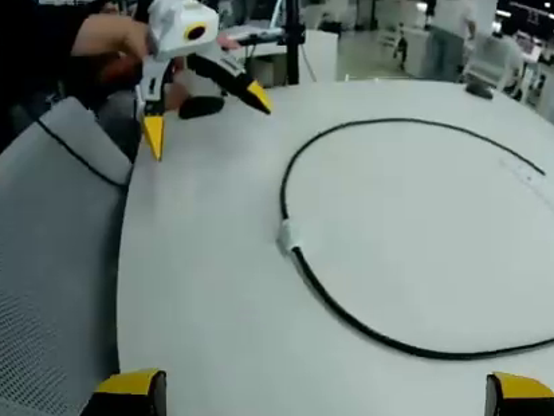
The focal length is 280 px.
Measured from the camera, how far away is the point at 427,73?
2.88 meters

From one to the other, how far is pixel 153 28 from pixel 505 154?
0.53 metres

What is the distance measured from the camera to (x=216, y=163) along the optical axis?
1.241 ft

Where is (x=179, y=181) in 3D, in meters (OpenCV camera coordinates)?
(-0.128, -0.036, 0.356)

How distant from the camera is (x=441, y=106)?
0.49m

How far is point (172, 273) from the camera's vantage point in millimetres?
244

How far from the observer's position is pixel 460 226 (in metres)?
0.24

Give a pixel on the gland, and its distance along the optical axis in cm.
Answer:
[287, 235], 25.7 cm

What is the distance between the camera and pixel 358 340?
6.98 inches

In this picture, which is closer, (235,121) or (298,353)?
(298,353)

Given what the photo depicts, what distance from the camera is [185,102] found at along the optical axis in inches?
21.72

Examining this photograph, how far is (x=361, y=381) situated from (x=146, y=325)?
172 millimetres

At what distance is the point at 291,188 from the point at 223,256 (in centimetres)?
11.2

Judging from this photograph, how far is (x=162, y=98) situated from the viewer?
0.965 feet

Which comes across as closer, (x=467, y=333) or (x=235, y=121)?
(x=467, y=333)

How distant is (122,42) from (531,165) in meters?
0.65

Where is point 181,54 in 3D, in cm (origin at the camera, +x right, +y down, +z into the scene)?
(-11.9, -18.6, 29.4)

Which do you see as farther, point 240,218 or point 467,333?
point 240,218
